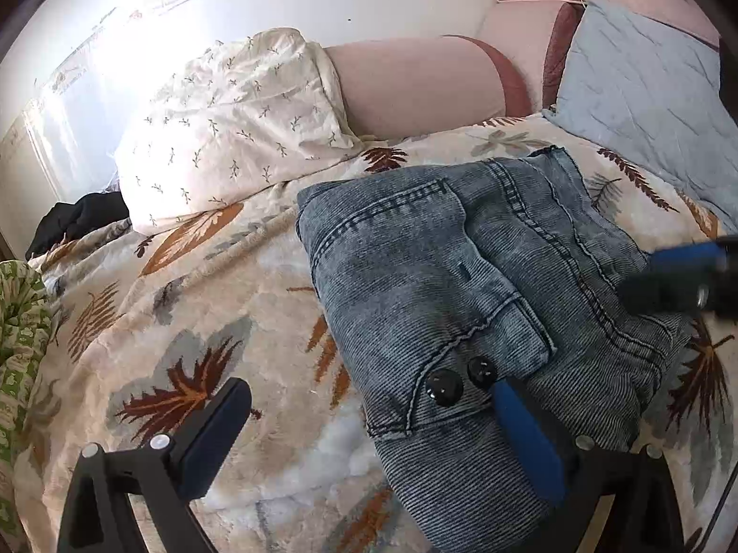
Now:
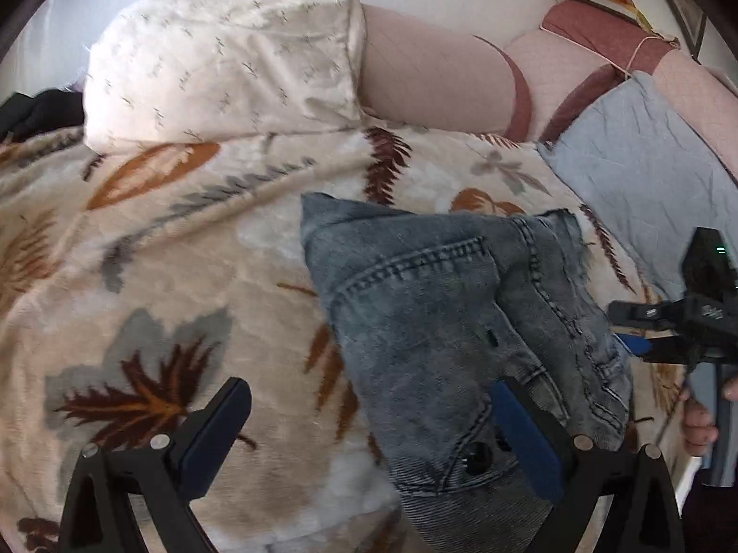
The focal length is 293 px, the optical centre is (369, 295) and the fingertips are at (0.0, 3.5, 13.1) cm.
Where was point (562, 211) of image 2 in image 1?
[549, 148]
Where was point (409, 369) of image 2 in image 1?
[367, 306]
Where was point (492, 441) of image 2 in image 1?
[462, 373]
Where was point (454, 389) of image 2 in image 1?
[412, 316]
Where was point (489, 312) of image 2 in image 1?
[460, 247]
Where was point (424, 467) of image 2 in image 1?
[389, 402]
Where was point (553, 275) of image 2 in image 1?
[539, 203]
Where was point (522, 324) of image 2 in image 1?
[498, 253]
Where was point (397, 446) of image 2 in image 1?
[365, 385]
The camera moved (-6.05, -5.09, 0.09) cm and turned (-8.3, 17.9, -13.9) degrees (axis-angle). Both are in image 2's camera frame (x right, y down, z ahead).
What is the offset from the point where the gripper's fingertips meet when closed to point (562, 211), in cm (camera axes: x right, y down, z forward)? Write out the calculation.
Same point in image 1: (549, 148)
Lens distortion: large, but it mostly cancels out here
Without the rotation = (549, 148) rotated by (8.3, -17.9, 13.9) degrees = (480, 152)
Parallax in x = 480 - 562 = -82 px
Pixels from centre = 480 - 369 = 111 px
Depth = (focal length * move right - pixels from centre * move ahead) / parallax = (293 * (-6.05) - 111 * 0.09) / (-82) = (-1772.65 - 9.99) / (-82) = -1782.64 / (-82) = 21.7 cm
Right of the camera ~ 17.6 cm
Down from the camera ~ -7.7 cm
Offset = (right, down, depth) - fingertips = (17.6, -7.7, 21.7) - (0.0, 3.5, 13.1) = (17.6, -11.2, 8.6) cm
Between the fingers? no
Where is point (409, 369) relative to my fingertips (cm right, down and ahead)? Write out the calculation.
Same point in image 1: (367, 306)
Lens distortion: small
Without the rotation = (367, 306) rotated by (8.3, -17.9, 13.9) degrees = (275, 250)
Parallax in x = 275 - 409 = -134 px
Pixels from centre = 275 - 369 = -94 px
Depth = (focal length * move right - pixels from centre * move ahead) / parallax = (293 * (-6.05) - (-94) * 0.09) / (-134) = (-1772.65 - (-8.46)) / (-134) = -1764.19 / (-134) = 13.2 cm
Right of the camera = (x - centre x) * depth / focal length = (409 - 369) * 13.2 / 293 = 1.8 cm
Down from the camera = (y - centre y) * depth / focal length = (369 - 295) * 13.2 / 293 = 3.3 cm
Offset = (right, down, depth) - fingertips = (1.8, 3.3, 13.2) - (0.0, 3.5, 13.1) = (1.8, -0.2, 0.1) cm
Between the fingers? yes
